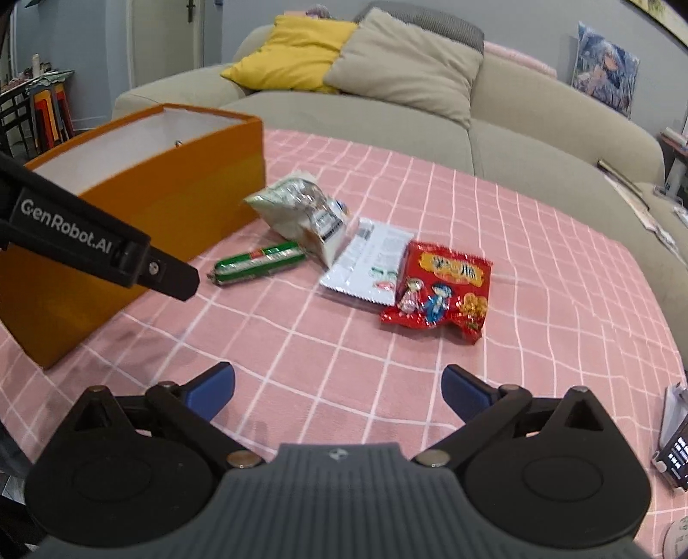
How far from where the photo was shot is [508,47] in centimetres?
89.1

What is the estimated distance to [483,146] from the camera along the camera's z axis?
66.7 centimetres

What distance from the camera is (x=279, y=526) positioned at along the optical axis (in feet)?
0.126

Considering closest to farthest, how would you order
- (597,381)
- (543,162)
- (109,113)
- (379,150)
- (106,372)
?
(106,372), (597,381), (379,150), (543,162), (109,113)

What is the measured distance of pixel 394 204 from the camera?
393 mm

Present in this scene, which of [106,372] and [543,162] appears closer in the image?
[106,372]

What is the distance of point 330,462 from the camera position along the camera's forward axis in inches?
2.15

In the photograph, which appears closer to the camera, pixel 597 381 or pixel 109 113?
pixel 597 381

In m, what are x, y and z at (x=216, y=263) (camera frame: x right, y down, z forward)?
(-0.107, -0.023, 0.260)

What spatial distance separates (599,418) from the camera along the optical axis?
0.198 feet

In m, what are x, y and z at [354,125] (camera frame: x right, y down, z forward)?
(0.030, -0.357, 0.627)

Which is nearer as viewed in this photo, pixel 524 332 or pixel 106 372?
pixel 106 372

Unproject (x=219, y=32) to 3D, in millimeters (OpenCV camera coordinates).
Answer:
(-1040, -2210, 1934)

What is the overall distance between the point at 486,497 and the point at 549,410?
48 millimetres

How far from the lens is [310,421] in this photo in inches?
7.64

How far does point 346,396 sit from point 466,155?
60.5 centimetres

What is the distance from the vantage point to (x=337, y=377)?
219 mm

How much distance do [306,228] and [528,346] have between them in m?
0.227

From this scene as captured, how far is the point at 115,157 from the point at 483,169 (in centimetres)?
63.3

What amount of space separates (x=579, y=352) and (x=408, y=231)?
0.228 metres

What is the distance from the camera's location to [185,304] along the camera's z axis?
0.821 ft

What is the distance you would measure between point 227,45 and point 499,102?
1.330 m

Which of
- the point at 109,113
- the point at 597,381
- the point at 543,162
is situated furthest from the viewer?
the point at 109,113
